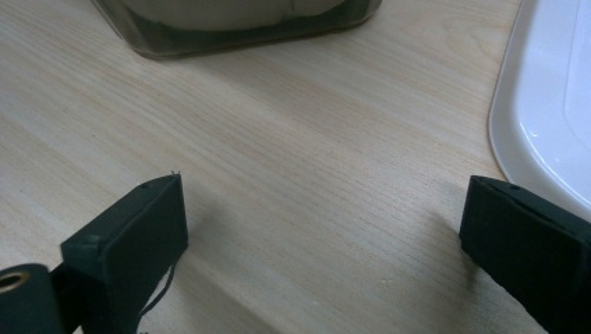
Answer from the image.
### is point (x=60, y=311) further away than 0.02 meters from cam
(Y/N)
Y

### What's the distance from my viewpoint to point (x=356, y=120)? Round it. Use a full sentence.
The z-distance from the camera to point (x=356, y=120) is 0.12 meters.

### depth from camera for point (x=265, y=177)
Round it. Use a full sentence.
The distance between the lens and point (x=265, y=177) is 0.11 meters.

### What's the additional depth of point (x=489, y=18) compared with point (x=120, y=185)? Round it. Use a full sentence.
Subtracting the depth of point (x=120, y=185) from that of point (x=489, y=18) gives 0.04 meters.

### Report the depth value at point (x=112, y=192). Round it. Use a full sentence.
Point (x=112, y=192) is at a depth of 0.11 meters.

